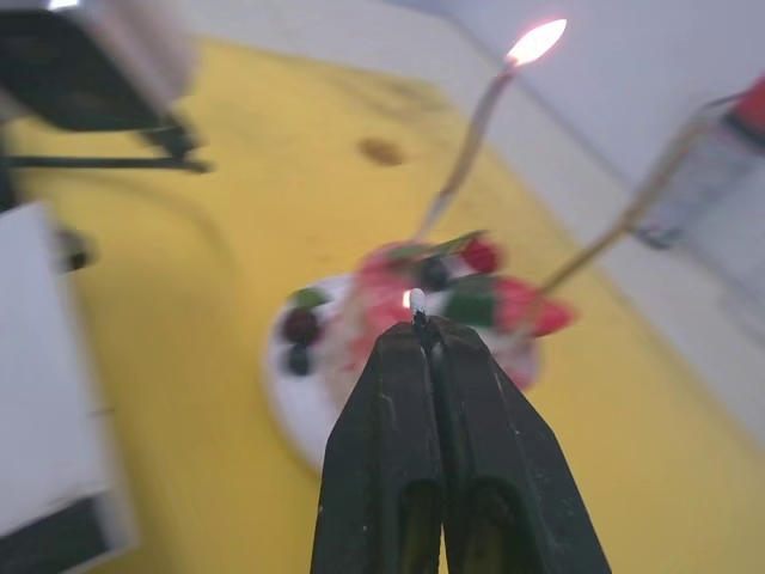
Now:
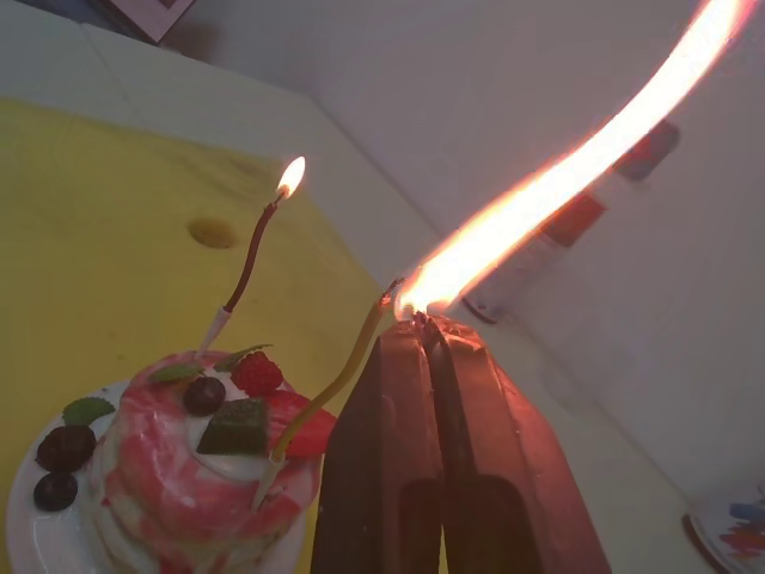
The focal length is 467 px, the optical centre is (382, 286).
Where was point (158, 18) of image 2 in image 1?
out of view
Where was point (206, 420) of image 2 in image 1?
[440, 294]
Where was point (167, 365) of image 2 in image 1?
[392, 248]
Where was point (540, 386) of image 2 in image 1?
[721, 317]
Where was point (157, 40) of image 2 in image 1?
out of view
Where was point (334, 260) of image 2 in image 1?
[494, 178]
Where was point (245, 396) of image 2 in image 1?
[476, 273]
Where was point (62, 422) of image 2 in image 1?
[291, 306]
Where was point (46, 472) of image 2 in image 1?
[287, 345]
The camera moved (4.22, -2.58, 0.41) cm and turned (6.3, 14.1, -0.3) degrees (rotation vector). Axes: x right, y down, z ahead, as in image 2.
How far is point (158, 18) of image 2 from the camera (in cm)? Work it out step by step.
Same point in image 1: out of view, so can't triangulate
Depth ≈ 93.0 cm
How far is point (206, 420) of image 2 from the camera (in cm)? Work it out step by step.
Same point in image 1: (440, 294)
Lens distortion: small
With the camera's turn undone = (440, 294) rotated by (-6.3, -14.1, 0.3) degrees = (324, 346)
Disparity in x = 324 - 206 = 118 px
Pixels from centre = 324 - 382 = -58 px
Depth = (focal length × move right - pixels from centre × move ahead) / disparity = (467 × 4.22 - (-58) × 0.41) / 118 = (1970.74 - (-23.78)) / 118 = 1994.52 / 118 = 16.9 cm
